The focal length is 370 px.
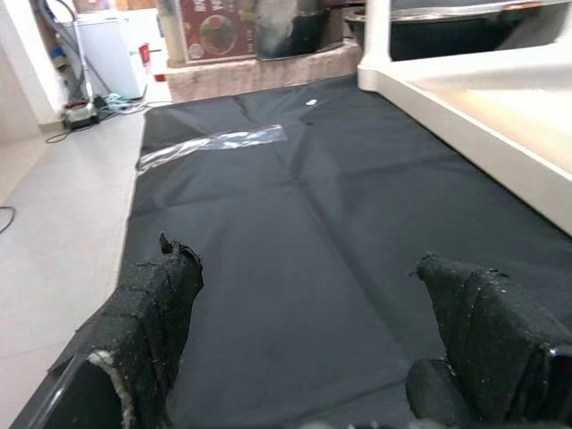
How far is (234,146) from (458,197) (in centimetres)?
25.3

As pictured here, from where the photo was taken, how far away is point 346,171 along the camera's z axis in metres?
0.358

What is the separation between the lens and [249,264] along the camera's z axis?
25.0 centimetres

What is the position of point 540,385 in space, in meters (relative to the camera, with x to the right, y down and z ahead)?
(0.042, 0.029, 0.061)

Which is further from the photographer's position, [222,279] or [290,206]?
[290,206]

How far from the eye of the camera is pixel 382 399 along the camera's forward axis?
0.164 m

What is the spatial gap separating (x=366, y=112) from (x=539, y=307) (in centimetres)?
47.2

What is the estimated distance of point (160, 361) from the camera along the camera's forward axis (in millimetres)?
76

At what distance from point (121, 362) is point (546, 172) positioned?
11.99 inches

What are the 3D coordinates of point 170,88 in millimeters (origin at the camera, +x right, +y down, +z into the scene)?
(-305, -321, 933)

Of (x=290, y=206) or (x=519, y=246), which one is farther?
(x=290, y=206)

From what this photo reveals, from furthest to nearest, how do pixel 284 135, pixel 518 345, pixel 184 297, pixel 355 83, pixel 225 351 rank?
pixel 355 83 → pixel 284 135 → pixel 225 351 → pixel 184 297 → pixel 518 345

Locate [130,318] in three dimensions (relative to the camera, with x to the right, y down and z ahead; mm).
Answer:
(-30, 19, 68)

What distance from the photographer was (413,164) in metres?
0.361

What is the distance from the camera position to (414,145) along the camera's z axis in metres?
0.400

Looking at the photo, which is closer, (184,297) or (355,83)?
(184,297)

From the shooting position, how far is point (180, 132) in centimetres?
49.6

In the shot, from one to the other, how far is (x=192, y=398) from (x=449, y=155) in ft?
1.072

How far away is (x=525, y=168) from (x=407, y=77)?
0.313 metres

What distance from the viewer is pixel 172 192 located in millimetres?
349

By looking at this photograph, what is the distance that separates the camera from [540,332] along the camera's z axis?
6.3 cm

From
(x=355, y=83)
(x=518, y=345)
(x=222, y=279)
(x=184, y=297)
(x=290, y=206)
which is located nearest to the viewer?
(x=518, y=345)

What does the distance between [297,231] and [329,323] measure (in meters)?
0.092
